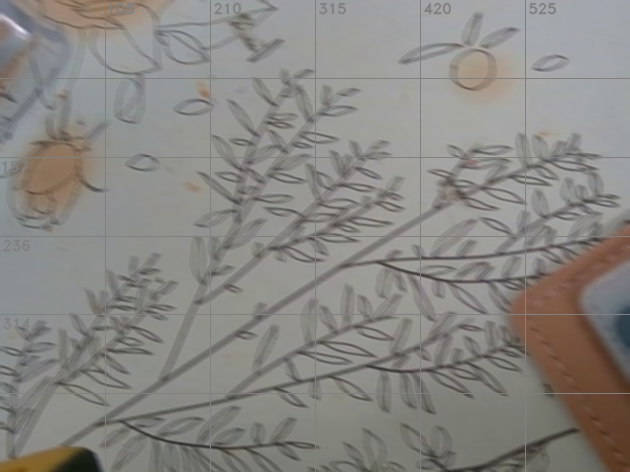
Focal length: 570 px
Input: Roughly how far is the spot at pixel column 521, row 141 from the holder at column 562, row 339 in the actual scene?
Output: 3.8 cm
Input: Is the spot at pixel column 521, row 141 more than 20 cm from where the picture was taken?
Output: no
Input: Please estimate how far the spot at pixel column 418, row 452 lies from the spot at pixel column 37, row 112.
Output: 10.7 cm
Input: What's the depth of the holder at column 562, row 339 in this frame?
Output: 9.6 cm
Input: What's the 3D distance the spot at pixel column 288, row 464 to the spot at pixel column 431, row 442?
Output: 2.7 cm
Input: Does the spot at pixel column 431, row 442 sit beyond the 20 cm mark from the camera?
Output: no
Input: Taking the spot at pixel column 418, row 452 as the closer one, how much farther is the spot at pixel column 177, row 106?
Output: 2.4 cm
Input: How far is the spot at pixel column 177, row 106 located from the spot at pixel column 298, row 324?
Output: 5.3 cm
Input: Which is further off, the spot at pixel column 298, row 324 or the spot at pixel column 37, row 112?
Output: the spot at pixel column 37, row 112
